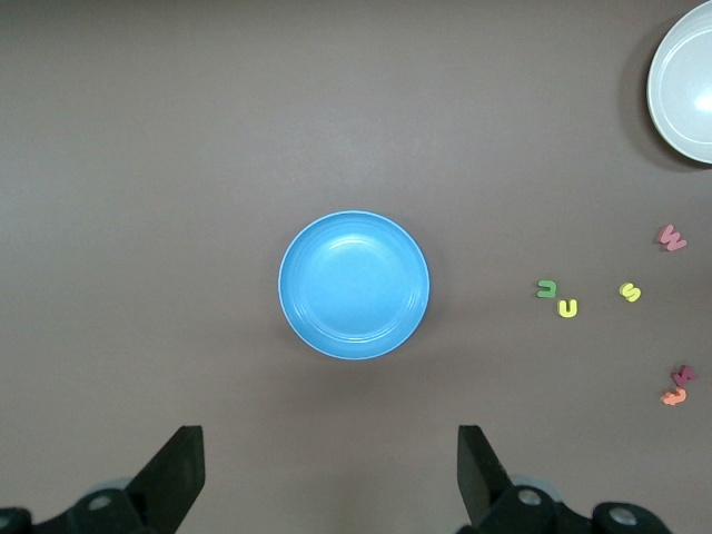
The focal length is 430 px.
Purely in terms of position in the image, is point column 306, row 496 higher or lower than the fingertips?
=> lower
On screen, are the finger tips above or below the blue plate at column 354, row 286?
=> below
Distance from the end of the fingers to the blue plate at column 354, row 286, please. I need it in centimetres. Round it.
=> 42 cm
